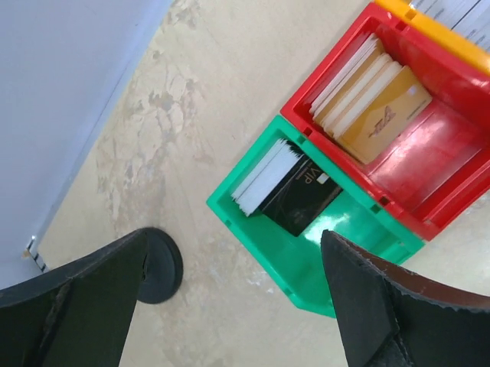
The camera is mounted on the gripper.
Input: The green bin located at (253,229) is fixed in place; which horizontal direction should the red bin located at (440,149) be shifted to reach it?
Output: Left.
Input: The green bin located at (253,229) doesn't move. Which direction in the frame, up or down, does the red bin located at (440,149) have to travel to reach it?
Output: Down.
